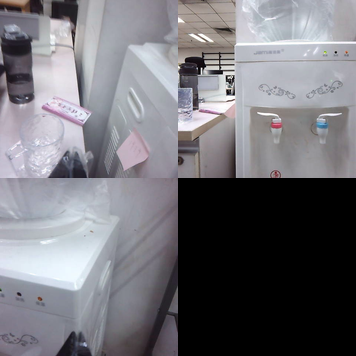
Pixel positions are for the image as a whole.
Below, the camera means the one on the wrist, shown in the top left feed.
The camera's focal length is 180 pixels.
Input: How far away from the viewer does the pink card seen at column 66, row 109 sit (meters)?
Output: The pink card seen at column 66, row 109 sits about 0.504 m away.
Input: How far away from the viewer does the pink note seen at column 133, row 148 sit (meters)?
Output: The pink note seen at column 133, row 148 sits about 0.379 m away.
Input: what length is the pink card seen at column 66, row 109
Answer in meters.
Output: My estimate is 0.130 m.
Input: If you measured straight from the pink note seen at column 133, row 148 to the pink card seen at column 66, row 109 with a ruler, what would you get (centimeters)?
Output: Just about 21.0 cm.
